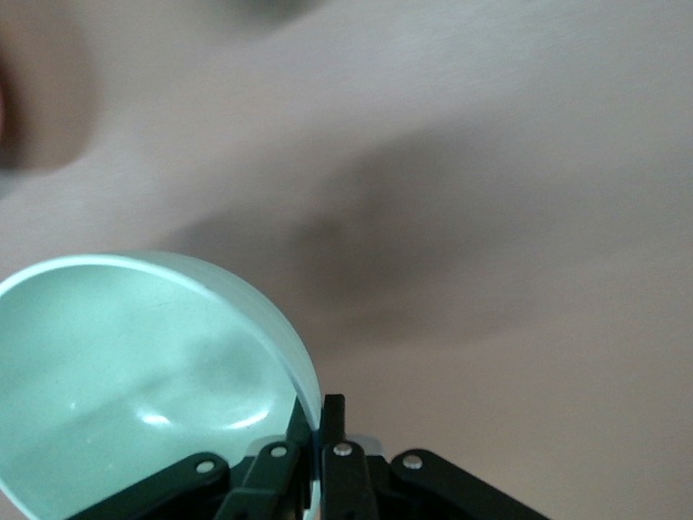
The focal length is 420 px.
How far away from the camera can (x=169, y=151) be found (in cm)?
25.1

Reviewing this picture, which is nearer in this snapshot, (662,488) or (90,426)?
(90,426)

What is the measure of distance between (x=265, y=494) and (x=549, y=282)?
21.7 centimetres

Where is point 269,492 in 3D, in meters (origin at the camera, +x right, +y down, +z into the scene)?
(-0.018, 0.051, 0.093)

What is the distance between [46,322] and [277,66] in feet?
0.545

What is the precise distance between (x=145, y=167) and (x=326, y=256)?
0.124 metres

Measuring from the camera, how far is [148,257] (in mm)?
141

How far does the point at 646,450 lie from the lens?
0.947 ft

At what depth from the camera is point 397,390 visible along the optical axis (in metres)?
0.293

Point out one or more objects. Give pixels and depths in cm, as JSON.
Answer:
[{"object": "green bowl", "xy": [142, 369], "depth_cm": 19.5}]

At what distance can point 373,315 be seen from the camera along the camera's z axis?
0.900 ft

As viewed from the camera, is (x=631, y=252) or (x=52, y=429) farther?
(x=631, y=252)

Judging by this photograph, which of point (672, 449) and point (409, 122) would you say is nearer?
point (409, 122)

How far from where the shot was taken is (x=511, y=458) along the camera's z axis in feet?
0.997

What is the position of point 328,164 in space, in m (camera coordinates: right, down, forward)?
(-0.012, -0.057, 0.243)

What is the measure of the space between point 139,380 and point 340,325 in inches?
4.97

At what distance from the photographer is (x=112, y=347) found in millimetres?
186

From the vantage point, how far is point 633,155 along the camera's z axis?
22.3 cm
